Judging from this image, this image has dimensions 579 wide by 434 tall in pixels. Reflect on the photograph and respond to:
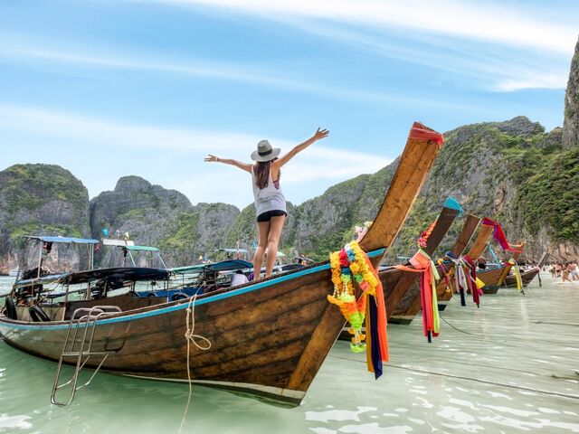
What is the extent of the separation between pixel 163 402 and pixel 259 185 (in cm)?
237

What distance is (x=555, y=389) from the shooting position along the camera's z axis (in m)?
3.52

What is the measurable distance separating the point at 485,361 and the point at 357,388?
211 centimetres

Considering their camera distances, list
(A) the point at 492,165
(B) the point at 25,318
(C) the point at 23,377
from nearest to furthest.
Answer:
(C) the point at 23,377
(B) the point at 25,318
(A) the point at 492,165

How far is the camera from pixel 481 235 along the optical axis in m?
10.4

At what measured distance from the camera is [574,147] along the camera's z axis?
1839 inches

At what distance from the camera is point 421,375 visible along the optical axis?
162 inches

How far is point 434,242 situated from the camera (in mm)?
5949

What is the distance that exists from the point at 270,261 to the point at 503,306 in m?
10.5

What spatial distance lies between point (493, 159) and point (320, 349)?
263 feet

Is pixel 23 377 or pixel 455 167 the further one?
pixel 455 167

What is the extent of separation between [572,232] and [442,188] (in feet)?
138

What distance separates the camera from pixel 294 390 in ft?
9.96

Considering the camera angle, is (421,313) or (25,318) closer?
(25,318)

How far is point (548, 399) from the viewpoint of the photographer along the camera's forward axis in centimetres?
324

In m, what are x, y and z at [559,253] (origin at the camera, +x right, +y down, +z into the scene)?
(30.32, 4.11, 39.88)

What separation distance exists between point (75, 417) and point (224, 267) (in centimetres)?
909

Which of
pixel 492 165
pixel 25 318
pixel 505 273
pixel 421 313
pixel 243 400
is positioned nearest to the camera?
pixel 243 400

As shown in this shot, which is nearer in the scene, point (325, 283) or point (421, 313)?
point (325, 283)

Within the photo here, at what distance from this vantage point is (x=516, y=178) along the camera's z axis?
57.7 m

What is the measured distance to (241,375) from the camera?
324cm

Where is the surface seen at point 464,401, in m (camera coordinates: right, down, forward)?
(1.60, 1.69, 3.24)

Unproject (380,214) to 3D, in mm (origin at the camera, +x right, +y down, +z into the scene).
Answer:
(701, -17, 2740)
